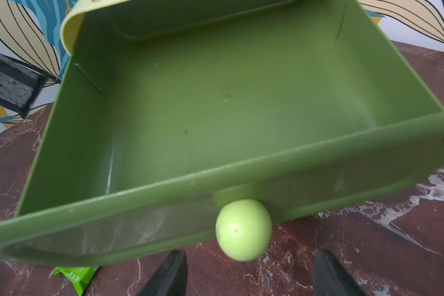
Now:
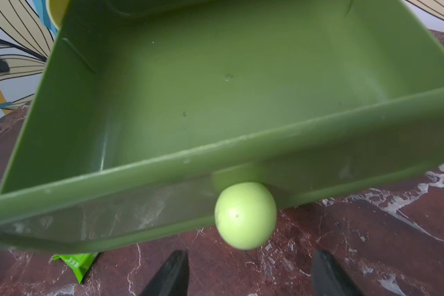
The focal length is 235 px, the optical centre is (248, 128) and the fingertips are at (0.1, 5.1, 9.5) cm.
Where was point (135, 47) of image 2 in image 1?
[139, 69]
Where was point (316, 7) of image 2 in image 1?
[308, 33]
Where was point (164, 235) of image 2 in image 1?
[165, 249]
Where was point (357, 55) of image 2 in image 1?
[345, 79]
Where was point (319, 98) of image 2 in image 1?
[311, 119]
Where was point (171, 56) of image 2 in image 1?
[174, 78]
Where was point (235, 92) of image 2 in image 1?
[234, 113]
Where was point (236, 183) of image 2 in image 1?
[235, 200]
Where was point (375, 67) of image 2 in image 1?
[361, 91]
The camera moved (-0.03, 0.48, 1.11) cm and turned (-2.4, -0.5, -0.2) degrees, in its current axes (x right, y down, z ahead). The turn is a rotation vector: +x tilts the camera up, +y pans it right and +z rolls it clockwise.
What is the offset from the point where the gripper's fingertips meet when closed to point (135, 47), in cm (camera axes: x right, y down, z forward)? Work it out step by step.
Same point in image 1: (139, 69)
Lens distortion: small, but non-square pixels can throw off triangulation
Estimated depth ≈ 18.9 cm
Right of the camera ≈ -9.1 cm
Down from the camera ≈ -6.0 cm
From the fingertips = (right, down, depth) - fingertips = (-9.1, -6.0, 18.9) - (0.1, 5.1, 9.5) = (-9.2, -11.1, 9.4) cm
Would the fingertips close on that exact spot? no
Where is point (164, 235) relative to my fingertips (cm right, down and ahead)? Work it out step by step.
Same point in image 1: (165, 249)
Lens distortion: small
Corrected for the turn = (165, 249) rotated by (2.4, 0.5, 0.2) degrees = (169, 236)
Shift in x = 169 - 164 = 5 px, too small to triangulate
Estimated depth ≈ 11.6 cm
Right of the camera ≈ -4.2 cm
Down from the camera ≈ 4.9 cm
From the fingertips = (right, down, depth) - fingertips = (-4.2, 4.9, 11.6) - (0.1, 5.1, 9.5) = (-4.3, -0.2, 2.1) cm
Would the fingertips close on that exact spot? no
